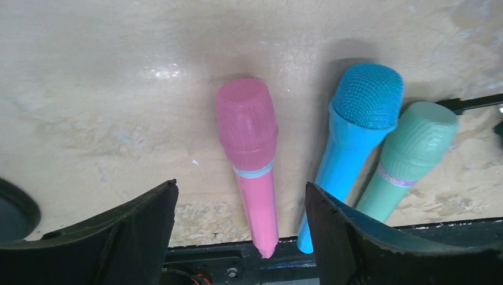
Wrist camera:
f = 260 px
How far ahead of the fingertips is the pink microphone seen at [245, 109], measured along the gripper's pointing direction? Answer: 4.6 centimetres
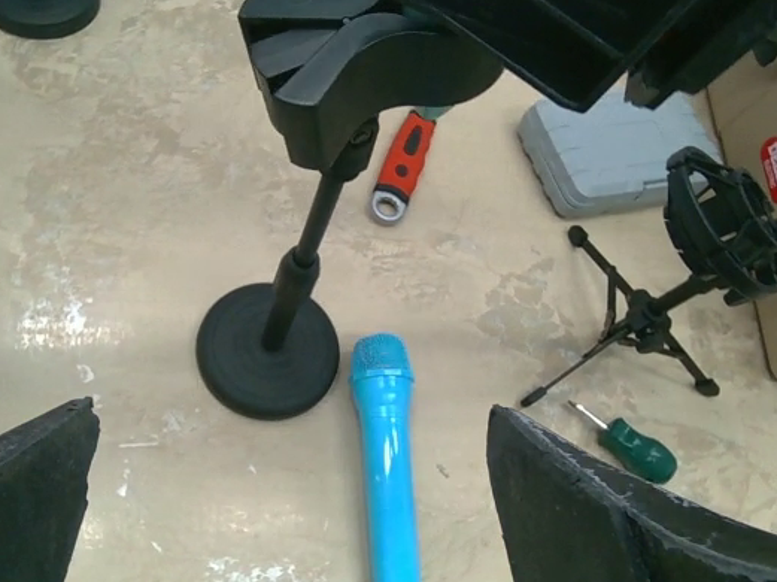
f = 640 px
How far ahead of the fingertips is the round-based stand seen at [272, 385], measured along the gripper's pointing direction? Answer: 19.3 centimetres
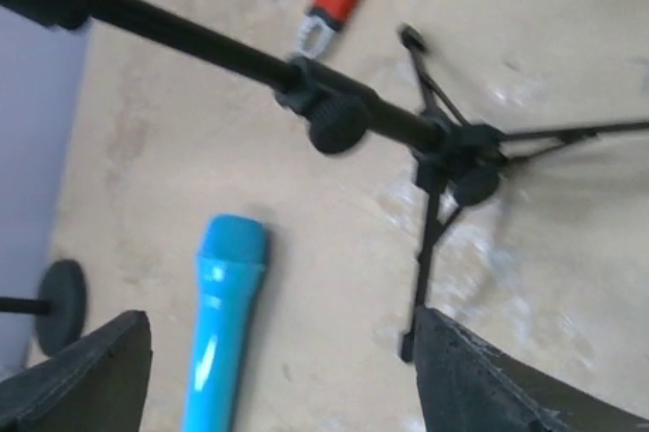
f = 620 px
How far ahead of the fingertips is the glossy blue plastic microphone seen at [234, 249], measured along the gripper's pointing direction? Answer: 20.3 centimetres
